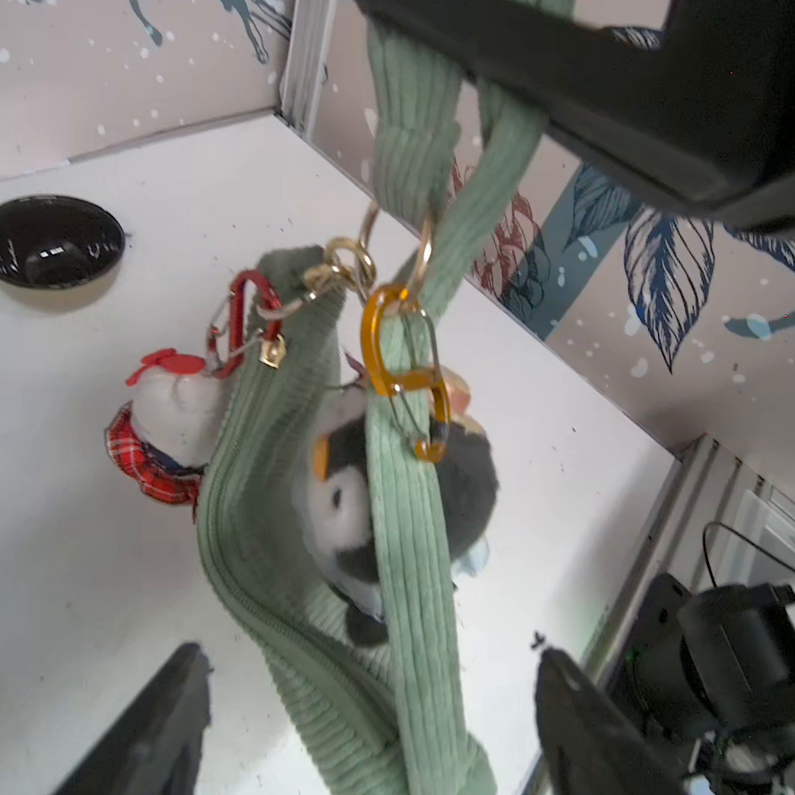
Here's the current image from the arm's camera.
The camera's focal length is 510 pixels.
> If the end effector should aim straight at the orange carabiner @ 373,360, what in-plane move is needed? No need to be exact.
left: 1 mm and up: 41 mm
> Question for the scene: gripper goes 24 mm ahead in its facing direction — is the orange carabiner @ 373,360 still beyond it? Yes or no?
yes
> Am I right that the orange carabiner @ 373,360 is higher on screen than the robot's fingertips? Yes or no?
yes
